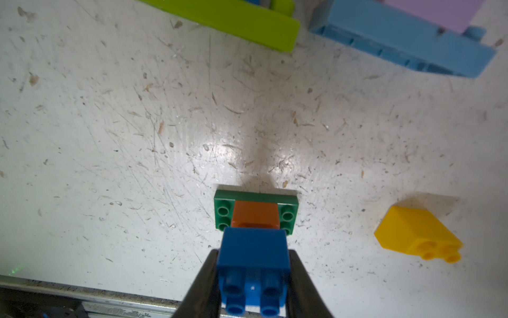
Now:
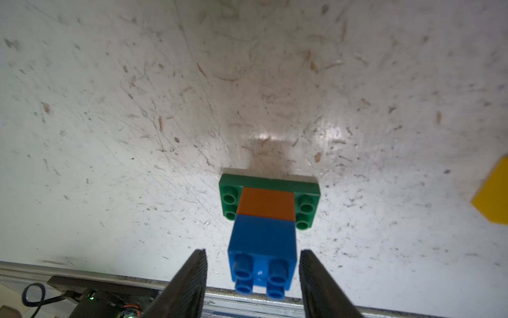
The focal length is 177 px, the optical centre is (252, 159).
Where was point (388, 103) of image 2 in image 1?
[336, 157]
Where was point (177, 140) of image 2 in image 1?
[171, 145]
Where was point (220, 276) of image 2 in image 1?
[167, 284]
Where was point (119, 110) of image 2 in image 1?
[122, 105]
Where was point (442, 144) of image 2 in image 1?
[362, 191]
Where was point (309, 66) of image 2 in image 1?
[293, 120]
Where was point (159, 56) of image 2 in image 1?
[182, 77]
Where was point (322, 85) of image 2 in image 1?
[299, 135]
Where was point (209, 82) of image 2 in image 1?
[217, 108]
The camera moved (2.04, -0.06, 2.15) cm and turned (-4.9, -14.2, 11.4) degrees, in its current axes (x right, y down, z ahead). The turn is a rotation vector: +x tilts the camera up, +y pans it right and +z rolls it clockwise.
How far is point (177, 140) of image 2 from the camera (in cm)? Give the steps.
Match in image 1: (171, 145)
Lens distortion: small
With the camera's turn undone = (171, 145) rotated by (4.9, 14.2, -11.4) degrees = (216, 142)
Shift in x = 216 - 177 = 39 px
Pixels from centre = 216 - 252 = -36 px
Depth = (focal length * move right - pixels from centre * move ahead) / shift = (177 * 2.04 - (-36) * 2.15) / 39 = (361.08 - (-77.4)) / 39 = 438.48 / 39 = 11.2 cm
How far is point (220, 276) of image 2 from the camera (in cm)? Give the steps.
Match in image 1: (167, 284)
Lens distortion: small, but non-square pixels can throw off triangulation
Depth ~ 21.1 cm
